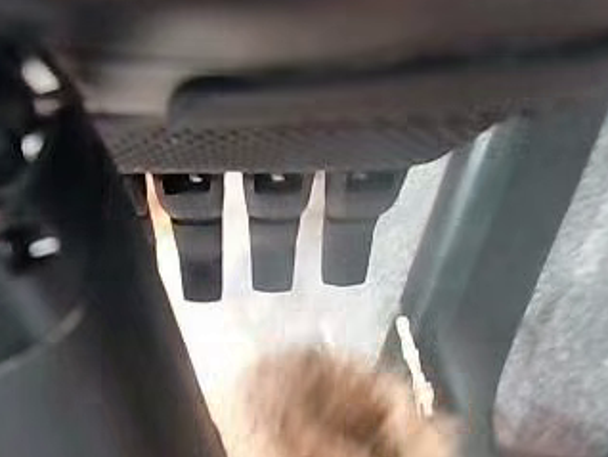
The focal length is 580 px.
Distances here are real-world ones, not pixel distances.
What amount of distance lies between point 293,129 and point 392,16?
1.9 centimetres

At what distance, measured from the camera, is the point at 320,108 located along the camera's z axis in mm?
66

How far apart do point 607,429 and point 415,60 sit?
0.679 metres

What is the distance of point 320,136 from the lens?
75 millimetres

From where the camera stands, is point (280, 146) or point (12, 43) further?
point (280, 146)

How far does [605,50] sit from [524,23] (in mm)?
10

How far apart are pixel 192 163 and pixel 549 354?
0.689 m

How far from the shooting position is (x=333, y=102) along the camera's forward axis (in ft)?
0.216

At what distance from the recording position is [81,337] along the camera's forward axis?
61mm

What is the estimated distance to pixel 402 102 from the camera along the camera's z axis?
67 millimetres

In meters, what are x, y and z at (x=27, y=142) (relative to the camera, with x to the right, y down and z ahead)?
(-0.028, -0.009, 0.057)

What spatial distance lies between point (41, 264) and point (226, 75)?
2.7 cm

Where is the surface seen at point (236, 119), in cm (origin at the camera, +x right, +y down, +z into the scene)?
(-0.8, -1.2, 6.7)

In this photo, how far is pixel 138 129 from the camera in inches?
2.80

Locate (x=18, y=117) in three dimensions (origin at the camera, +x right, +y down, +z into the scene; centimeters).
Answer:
(-2.8, -1.1, 5.6)

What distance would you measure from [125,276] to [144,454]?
0.085 ft

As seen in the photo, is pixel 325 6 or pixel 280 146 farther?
pixel 280 146

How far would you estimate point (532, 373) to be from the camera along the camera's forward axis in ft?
2.303

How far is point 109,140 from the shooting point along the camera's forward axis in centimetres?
7.4

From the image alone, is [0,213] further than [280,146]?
No

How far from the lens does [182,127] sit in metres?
0.070
